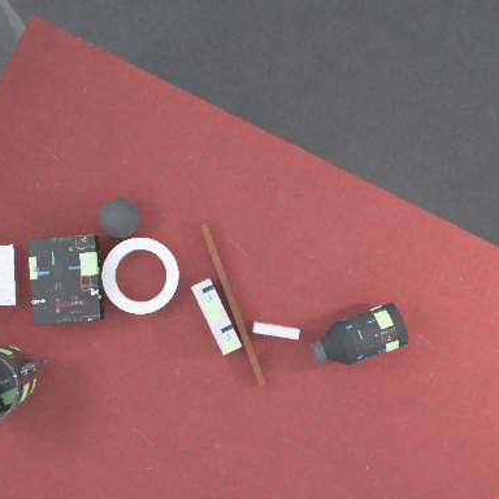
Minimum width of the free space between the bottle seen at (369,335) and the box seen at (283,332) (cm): 1.8
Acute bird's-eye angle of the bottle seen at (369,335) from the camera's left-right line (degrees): 20
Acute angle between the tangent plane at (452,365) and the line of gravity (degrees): 90
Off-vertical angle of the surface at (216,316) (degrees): 90
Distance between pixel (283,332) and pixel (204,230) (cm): 18.1
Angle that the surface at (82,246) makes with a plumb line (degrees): 90
